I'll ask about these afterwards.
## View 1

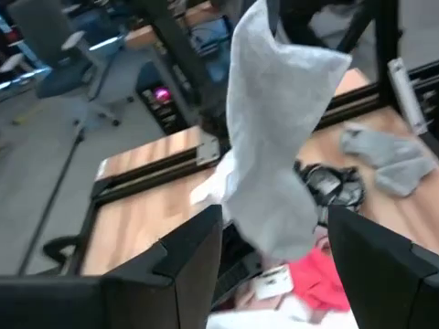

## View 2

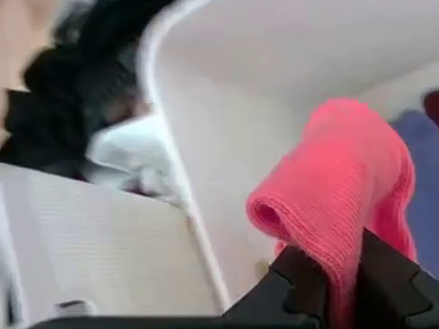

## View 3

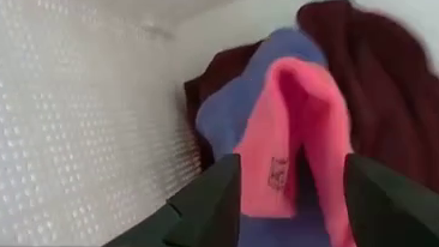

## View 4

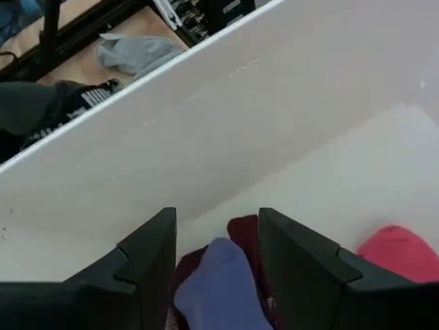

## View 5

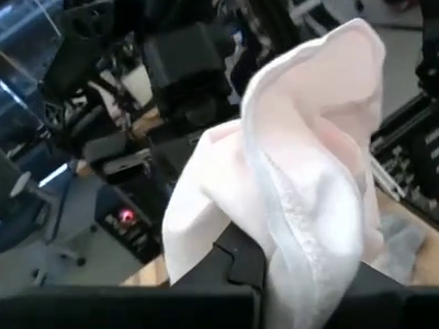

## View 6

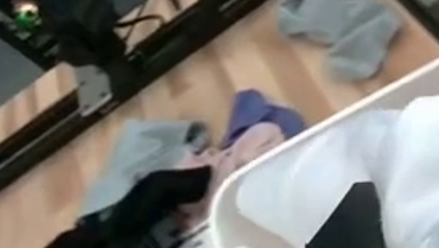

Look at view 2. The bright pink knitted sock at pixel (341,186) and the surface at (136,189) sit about 385 mm from each other.
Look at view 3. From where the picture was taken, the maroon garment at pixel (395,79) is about 211 mm away.
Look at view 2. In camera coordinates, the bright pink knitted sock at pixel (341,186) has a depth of 85 mm.
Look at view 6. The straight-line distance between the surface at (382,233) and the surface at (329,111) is 512 mm.
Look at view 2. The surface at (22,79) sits 570 mm from the camera.
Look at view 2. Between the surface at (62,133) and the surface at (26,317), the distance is 270 mm.
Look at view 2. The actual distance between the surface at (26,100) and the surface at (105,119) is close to 147 mm.
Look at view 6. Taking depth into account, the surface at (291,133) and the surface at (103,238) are 220 mm apart.
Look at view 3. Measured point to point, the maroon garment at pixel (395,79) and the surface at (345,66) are 33 mm apart.
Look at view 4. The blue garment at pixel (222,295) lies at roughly 248 mm from the camera.
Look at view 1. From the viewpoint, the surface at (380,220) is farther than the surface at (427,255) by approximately 383 mm.
